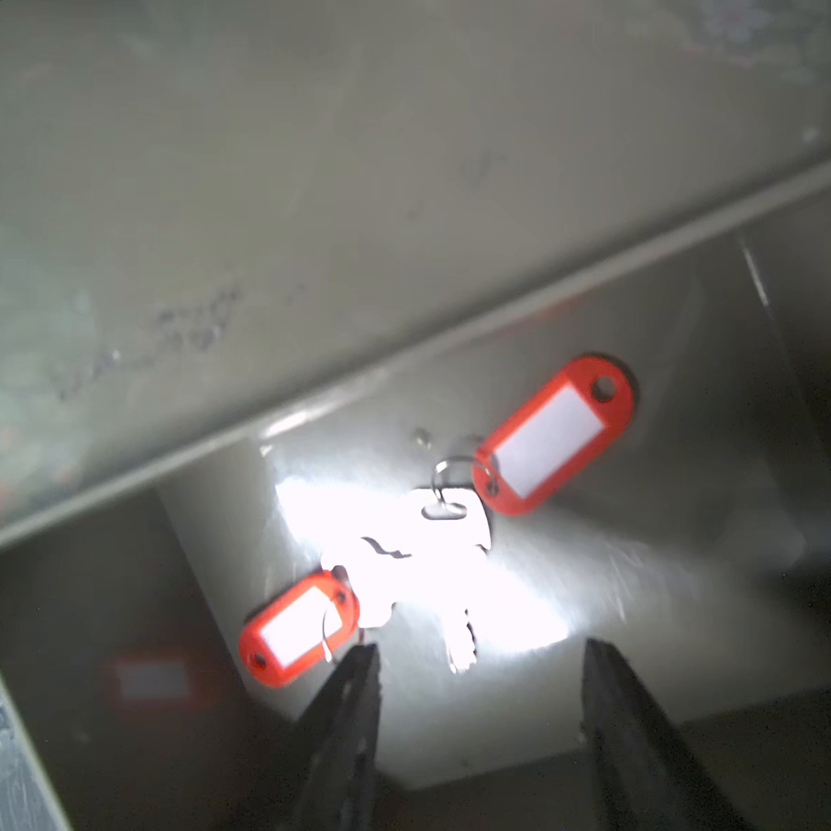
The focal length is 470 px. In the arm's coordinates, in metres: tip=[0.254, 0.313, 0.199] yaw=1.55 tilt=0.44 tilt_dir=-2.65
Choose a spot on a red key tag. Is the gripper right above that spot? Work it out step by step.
Red key tag: at (574, 417)
Where the gripper would land: (500, 583)
Gap right in the image ≈ 0.020 m
Gap up in the image ≈ 0.045 m
Image right, in the arm's axes = (cos(yaw), sin(yaw)) = (cos(1.55), sin(1.55)) = (0.021, 1.000)
Image up, in the arm's axes = (-sin(yaw), cos(yaw)) = (-1.000, 0.021)
Move = gap right × image right + gap up × image up = 0.020 × (0.021, 1.000) + 0.045 × (-1.000, 0.021) = (-0.045, 0.021) m
New position = tip + move = (0.254, 0.313) + (-0.045, 0.021) = (0.209, 0.334) m
Distance to move = √((-0.045)² + 0.021²) = 0.050 m
Lined up (within 0.02 m)? 0.050 ≥ 0.02, so no
